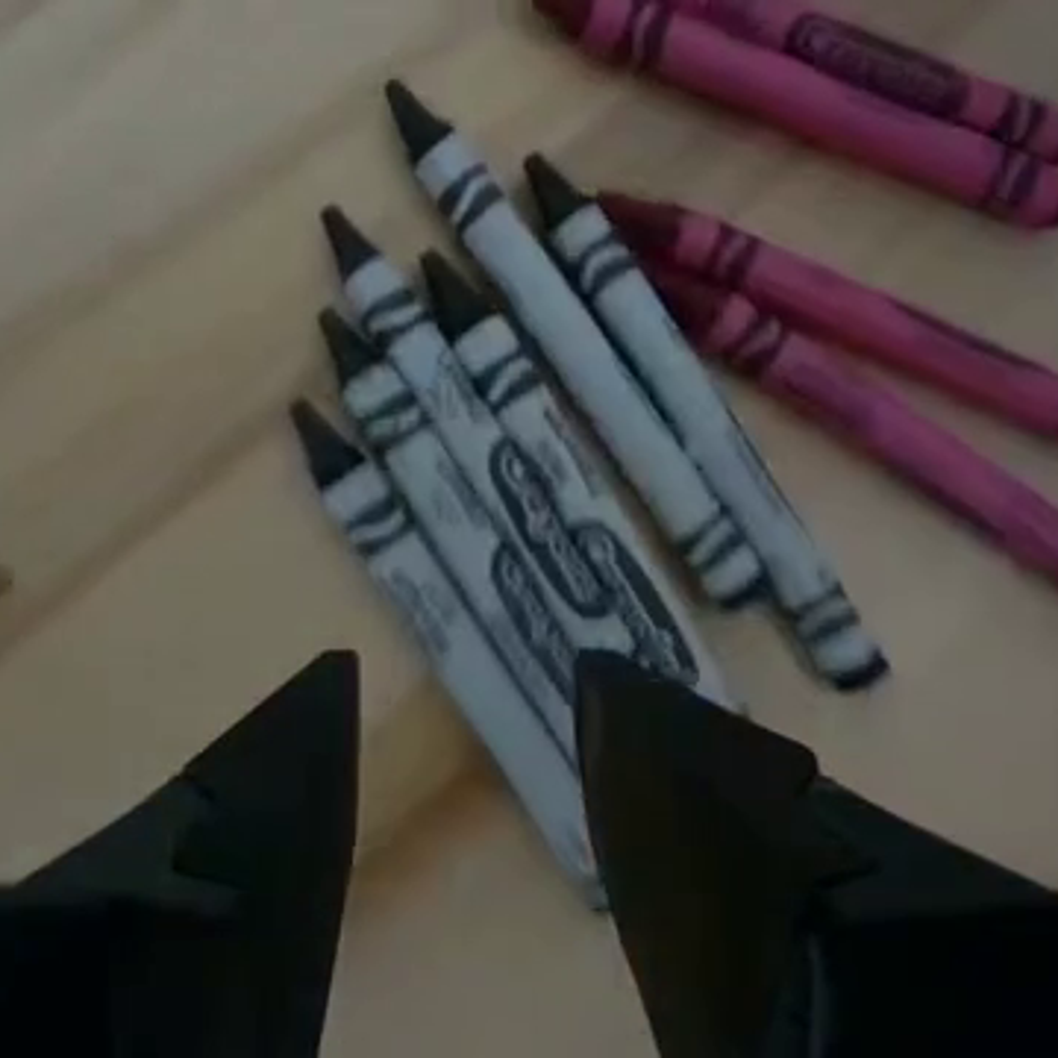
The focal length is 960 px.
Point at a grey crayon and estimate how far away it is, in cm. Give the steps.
Location: (454, 174)
Endpoints: (391, 84), (748, 598)
Span in pixels = √((748 - 391)² + (598 - 84)²) = 626 px
Actual span ≈ 9.4 cm
Depth = focal length · actual span / span in pixels = 960 · 9.4 / 626 = 14.4 cm
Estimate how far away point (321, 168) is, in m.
0.144
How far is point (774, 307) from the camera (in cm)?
14.6
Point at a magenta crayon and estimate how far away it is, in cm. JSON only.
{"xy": [739, 336], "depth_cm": 14.3}
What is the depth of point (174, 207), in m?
0.142
